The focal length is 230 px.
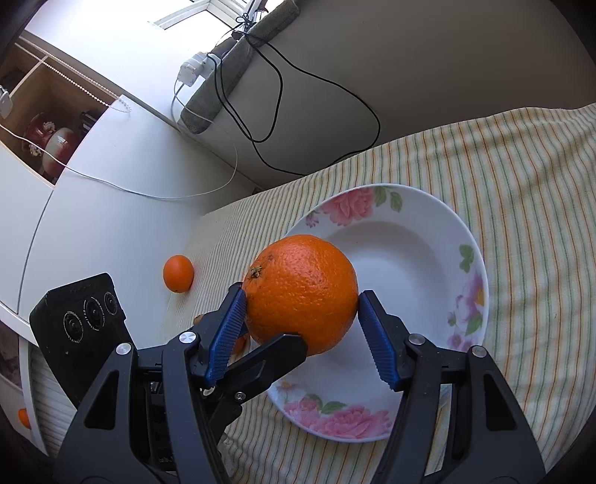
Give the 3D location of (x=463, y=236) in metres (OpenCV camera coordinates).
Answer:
(0.089, 0.000, 0.100)

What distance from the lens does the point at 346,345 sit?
14.7cm

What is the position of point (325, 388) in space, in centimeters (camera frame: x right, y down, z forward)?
(1.8, 10.4, 13.0)

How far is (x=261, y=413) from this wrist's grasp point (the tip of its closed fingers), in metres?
0.135

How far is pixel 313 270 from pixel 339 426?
0.323ft

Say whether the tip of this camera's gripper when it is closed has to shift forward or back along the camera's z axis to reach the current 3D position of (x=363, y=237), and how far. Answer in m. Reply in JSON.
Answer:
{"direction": "forward", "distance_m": 0.041}

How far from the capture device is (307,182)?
0.277 metres

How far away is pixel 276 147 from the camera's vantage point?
51.0cm

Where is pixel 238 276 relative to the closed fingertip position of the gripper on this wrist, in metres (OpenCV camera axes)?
(-0.079, 0.016, 0.163)

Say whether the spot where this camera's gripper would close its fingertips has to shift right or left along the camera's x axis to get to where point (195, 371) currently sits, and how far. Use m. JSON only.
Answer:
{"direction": "left", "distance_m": 0.034}

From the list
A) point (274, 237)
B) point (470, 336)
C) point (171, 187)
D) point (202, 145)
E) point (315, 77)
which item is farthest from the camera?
point (202, 145)

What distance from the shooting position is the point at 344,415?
10.6cm

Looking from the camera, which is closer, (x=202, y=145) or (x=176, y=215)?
(x=176, y=215)

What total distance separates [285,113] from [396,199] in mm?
357

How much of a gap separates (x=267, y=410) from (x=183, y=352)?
151mm

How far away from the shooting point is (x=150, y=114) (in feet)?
1.521

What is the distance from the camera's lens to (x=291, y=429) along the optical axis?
0.135 metres

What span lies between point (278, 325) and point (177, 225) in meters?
0.518

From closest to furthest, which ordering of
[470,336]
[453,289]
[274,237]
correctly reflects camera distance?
1. [470,336]
2. [453,289]
3. [274,237]

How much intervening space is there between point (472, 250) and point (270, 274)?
0.103m

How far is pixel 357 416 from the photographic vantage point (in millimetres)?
101

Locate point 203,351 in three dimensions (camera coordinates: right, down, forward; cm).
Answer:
(-3.2, 4.0, 6.7)

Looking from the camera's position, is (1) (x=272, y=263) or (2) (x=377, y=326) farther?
(1) (x=272, y=263)

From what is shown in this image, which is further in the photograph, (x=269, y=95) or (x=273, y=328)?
(x=269, y=95)

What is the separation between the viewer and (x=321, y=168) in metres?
0.535

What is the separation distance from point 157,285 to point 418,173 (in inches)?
21.66

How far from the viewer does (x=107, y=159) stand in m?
0.383
